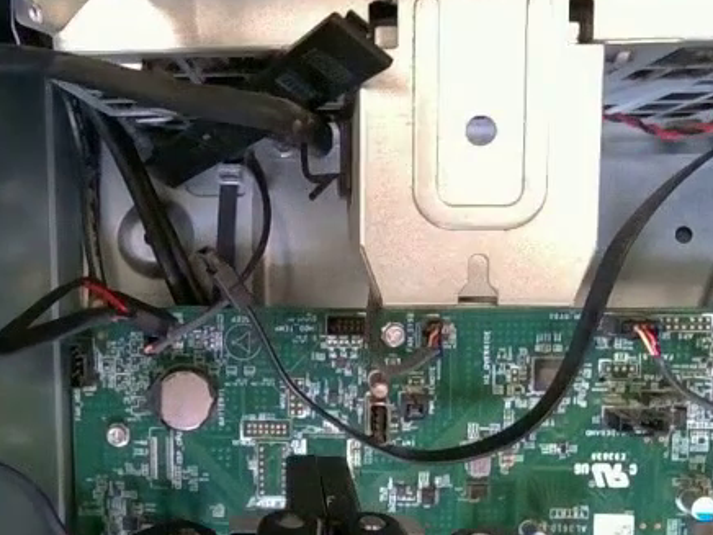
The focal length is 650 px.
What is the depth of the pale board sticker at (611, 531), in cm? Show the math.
True span ~ 1.4 cm
Opposite edges: (592, 531), (635, 531)
Span in pixels = 635 - 592 = 43 px
Depth = focal length * true span / span in pixels = 650 * 1.4 / 43 = 21.2 cm
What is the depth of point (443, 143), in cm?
12.9
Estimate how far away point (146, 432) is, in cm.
22.4
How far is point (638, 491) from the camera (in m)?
0.213
